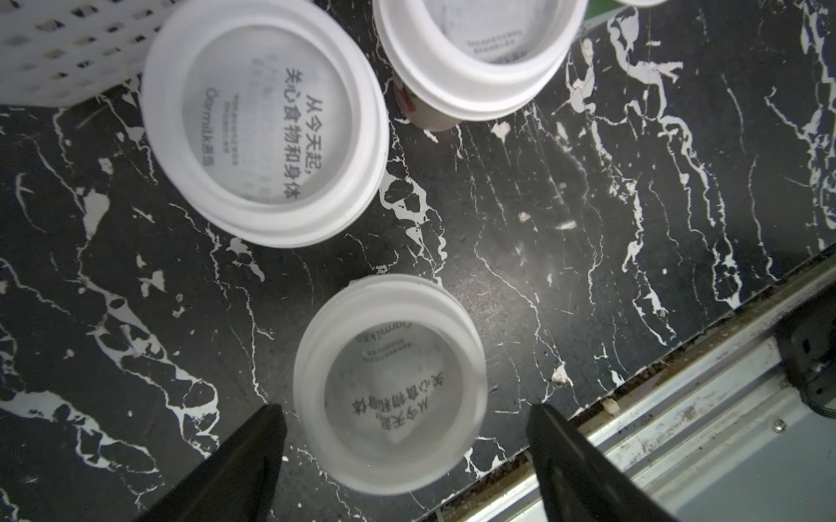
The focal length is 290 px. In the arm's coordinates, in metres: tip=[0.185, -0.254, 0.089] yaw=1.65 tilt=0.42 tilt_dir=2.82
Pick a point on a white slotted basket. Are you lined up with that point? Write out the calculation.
White slotted basket: at (74, 48)
Going straight down, the gripper lands at: (385, 333)
Offset right in the picture ≈ -0.115 m
Offset up in the picture ≈ 0.119 m
Picture right, in the arm's axes = (cos(yaw), sin(yaw)) = (cos(1.65), sin(1.65)) = (-0.079, 0.997)
Picture up, in the arm's axes = (-sin(yaw), cos(yaw)) = (-0.997, -0.079)
Move = offset right · picture right + offset up · picture up = -0.115 · (-0.079, 0.997) + 0.119 · (-0.997, -0.079) = (-0.110, -0.124) m
Target = tip + move = (0.185, -0.254) + (-0.110, -0.124) = (0.075, -0.378) m
Length of the move = √((-0.110)² + (-0.124)²) = 0.166 m
Lined up (within 0.02 m)? 0.166 ≥ 0.02, so no
